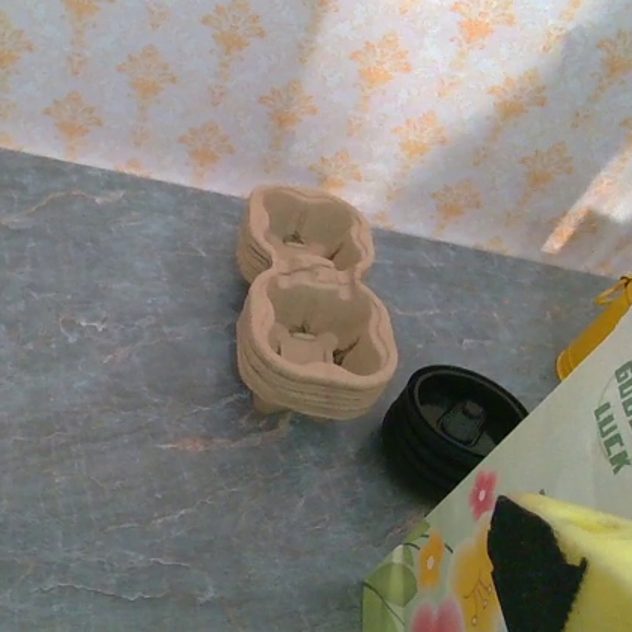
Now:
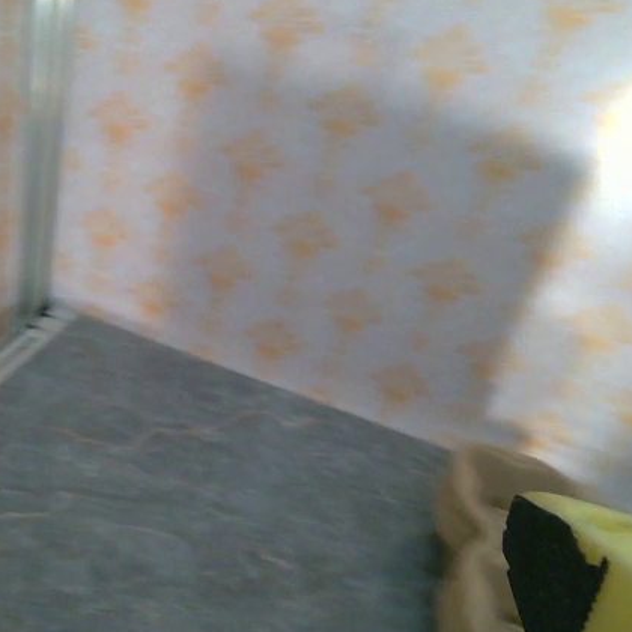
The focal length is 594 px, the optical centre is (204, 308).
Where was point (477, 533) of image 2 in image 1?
[266, 263]
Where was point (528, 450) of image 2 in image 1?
[326, 190]
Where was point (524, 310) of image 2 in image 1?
[312, 49]
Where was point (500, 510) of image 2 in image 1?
[290, 243]
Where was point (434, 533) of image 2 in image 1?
[240, 275]
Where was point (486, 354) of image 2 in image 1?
[283, 101]
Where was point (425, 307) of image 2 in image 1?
[219, 59]
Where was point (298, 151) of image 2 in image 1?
out of view
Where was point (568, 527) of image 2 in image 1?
on the gripper
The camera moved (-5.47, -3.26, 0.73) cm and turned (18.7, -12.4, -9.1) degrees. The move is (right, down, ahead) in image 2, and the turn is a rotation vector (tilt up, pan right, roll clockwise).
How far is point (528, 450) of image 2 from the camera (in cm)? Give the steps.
Same point in image 1: (326, 190)
Lens distortion: small
Without the rotation = (326, 190) rotated by (-18.7, 12.4, 9.1) degrees = (471, 417)
Shift in x = 471 - 528 = -57 px
Pixels from centre = 471 - 204 = 267 px
Depth = (focal length * move right - pixels from centre * move ahead) / shift = (594 * (-5.47) - 267 * 0.73) / (-57) = (-3249.18 - 194.91) / (-57) = -3444.09 / (-57) = 60.4 cm
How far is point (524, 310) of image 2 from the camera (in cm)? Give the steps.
Same point in image 1: (312, 49)
Lens distortion: small
Without the rotation = (312, 49) rotated by (-18.7, 12.4, 9.1) degrees = (463, 277)
Shift in x = 463 - 524 = -61 px
Pixels from centre = 463 - 204 = 259 px
Depth = (focal length * move right - pixels from centre * move ahead) / shift = (594 * (-5.47) - 259 * 0.73) / (-61) = (-3249.18 - 189.07) / (-61) = -3438.25 / (-61) = 56.4 cm
